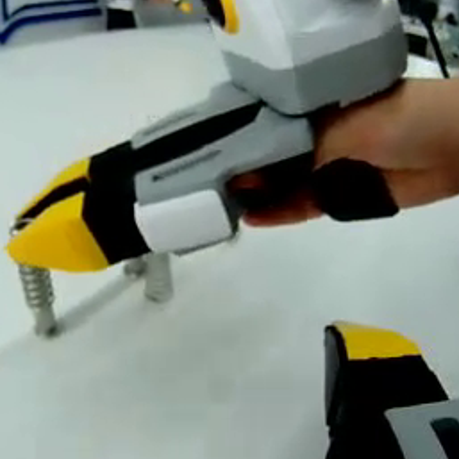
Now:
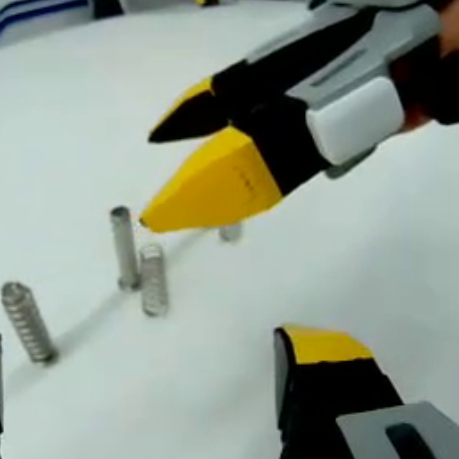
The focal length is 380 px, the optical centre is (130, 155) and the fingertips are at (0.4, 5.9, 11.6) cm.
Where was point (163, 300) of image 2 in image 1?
[167, 288]
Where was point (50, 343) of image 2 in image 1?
[55, 318]
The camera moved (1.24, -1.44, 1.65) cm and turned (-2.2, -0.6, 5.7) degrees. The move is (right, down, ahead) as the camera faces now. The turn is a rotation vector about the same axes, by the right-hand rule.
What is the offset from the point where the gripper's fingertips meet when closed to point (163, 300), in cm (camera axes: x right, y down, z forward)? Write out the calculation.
Match in image 1: (167, 288)
Lens distortion: too large to triangulate
Estimated depth ≈ 21.1 cm
Right of the camera ≈ 1.9 cm
Down from the camera ≈ 8.5 cm
Offset = (right, down, depth) - fingertips = (1.9, 8.5, 21.1) - (0.4, 5.9, 11.6) = (1.5, 2.6, 9.5) cm
Between the fingers? no
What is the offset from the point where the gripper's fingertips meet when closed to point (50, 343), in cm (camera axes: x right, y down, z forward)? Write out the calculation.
Match in image 1: (55, 318)
Lens distortion: too large to triangulate
Estimated depth ≈ 18.6 cm
Right of the camera ≈ -4.4 cm
Down from the camera ≈ 10.3 cm
Offset = (right, down, depth) - fingertips = (-4.4, 10.3, 18.6) - (0.4, 5.9, 11.6) = (-4.8, 4.4, 7.0) cm
Between the fingers? no
